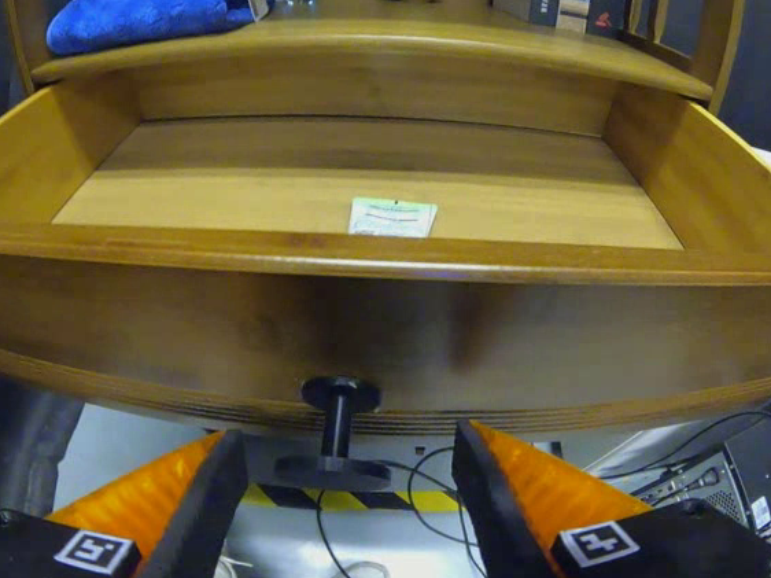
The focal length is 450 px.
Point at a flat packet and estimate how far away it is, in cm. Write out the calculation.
Position in the image: (393, 217)
Edges: (349, 215), (434, 220)
Size in pixels = √((434 - 349)² + (220 - 215)²) = 85 px
Physical size ≈ 5.5 cm
Distance from the camera = focal length · physical size / size in pixels = 450 · 5.5 / 85 = 29.1 cm
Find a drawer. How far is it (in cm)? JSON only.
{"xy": [365, 265], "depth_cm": 11.0}
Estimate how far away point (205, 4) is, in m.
0.245
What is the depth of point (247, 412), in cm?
17.3
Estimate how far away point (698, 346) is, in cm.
13.0
